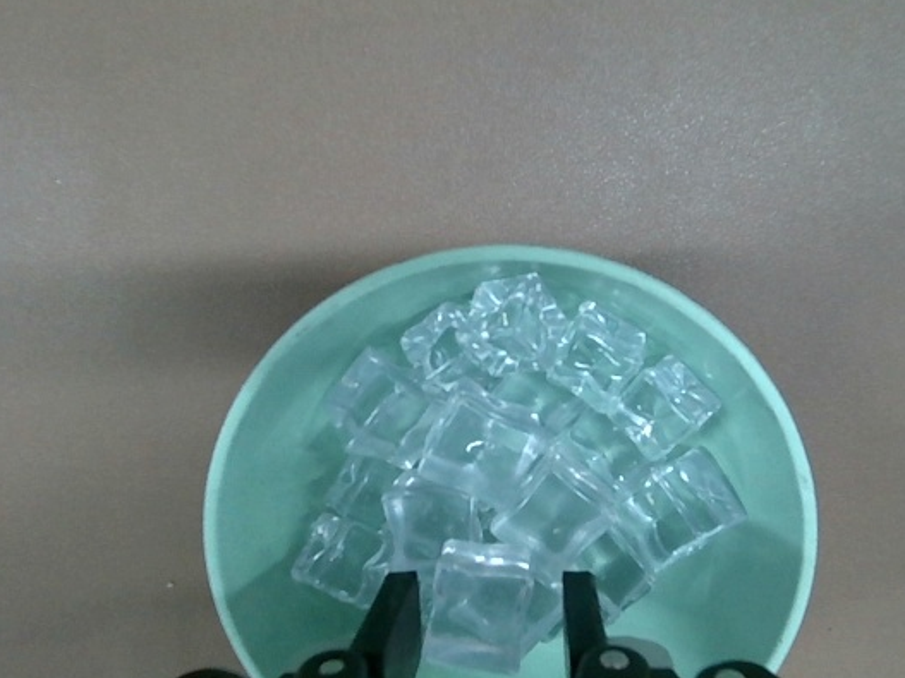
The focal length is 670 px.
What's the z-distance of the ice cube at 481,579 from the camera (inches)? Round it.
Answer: 6 in.
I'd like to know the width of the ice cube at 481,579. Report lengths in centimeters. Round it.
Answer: 2 cm.
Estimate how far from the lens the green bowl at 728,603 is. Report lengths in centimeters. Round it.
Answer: 16 cm.
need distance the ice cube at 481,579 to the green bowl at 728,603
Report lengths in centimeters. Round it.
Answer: 6 cm.
